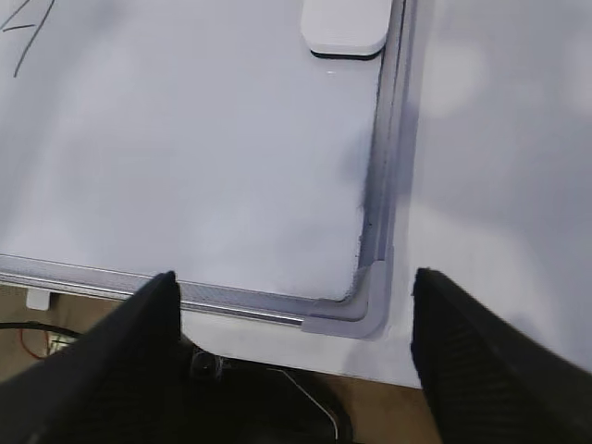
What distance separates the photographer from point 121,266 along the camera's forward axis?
309 millimetres

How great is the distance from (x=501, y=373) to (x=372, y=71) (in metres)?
0.282

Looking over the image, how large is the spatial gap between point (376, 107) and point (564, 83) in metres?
0.127

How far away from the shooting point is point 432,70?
0.327 m

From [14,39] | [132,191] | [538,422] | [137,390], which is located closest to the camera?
[538,422]

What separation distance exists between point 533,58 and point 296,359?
260 mm

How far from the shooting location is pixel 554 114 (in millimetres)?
305

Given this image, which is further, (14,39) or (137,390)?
(14,39)

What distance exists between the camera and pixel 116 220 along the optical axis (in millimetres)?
322

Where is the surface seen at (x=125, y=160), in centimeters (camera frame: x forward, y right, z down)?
(33.7, -12.8, -3.3)

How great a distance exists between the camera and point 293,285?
28.8cm

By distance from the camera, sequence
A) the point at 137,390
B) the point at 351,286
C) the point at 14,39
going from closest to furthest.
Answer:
the point at 137,390 < the point at 351,286 < the point at 14,39

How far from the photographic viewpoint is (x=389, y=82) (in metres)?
0.323

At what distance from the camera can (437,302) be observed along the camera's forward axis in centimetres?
10.3

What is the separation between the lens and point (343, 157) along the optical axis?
1.020 ft

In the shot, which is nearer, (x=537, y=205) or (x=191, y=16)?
(x=537, y=205)

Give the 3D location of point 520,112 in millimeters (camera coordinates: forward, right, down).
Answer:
(309, 150, -63)

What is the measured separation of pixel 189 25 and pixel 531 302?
31.8 centimetres

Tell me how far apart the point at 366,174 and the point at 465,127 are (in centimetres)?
7.6

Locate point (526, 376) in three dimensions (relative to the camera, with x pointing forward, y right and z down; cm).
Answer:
(7.2, 3.6, 2.7)

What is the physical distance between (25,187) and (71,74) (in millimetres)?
98

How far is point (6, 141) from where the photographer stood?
0.360 m

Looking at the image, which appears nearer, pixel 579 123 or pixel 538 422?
pixel 538 422
